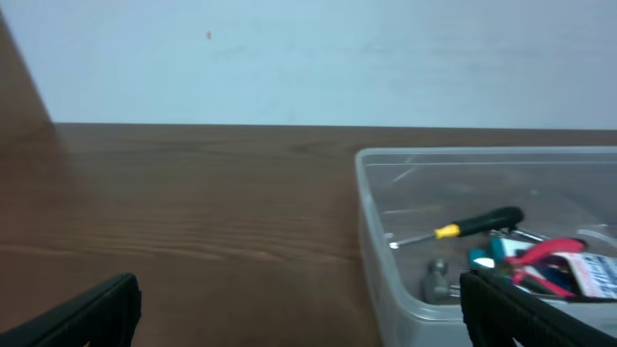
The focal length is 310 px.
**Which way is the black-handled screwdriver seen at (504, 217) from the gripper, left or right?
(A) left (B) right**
B

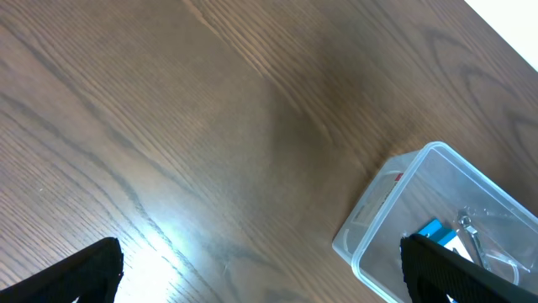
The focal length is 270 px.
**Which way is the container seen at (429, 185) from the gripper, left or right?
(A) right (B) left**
A

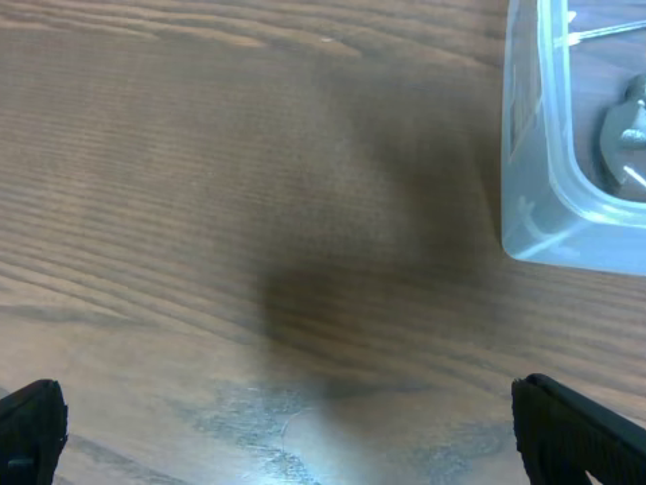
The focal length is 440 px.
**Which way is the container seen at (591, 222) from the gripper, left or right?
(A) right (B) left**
A

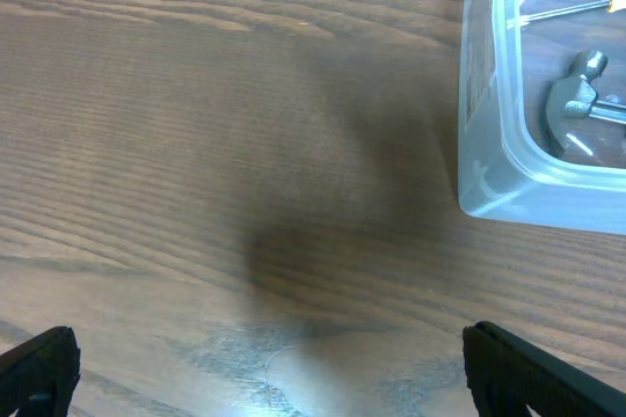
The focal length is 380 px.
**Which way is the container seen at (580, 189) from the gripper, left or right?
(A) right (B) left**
A

